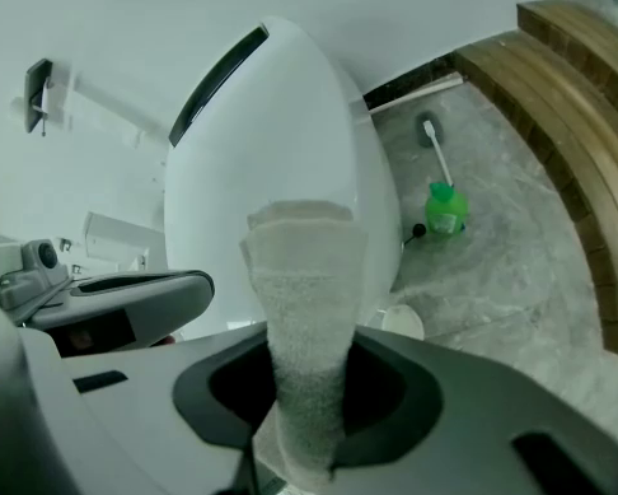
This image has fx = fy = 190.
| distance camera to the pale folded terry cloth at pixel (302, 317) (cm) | 7.1 |
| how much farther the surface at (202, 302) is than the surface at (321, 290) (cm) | 4.3 |
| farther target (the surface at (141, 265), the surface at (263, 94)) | surface at (141, 265) |
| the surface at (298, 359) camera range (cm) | 7.3 |
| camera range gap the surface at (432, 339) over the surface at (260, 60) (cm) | 23.0 |
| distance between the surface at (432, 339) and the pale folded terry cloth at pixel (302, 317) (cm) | 52.4 |
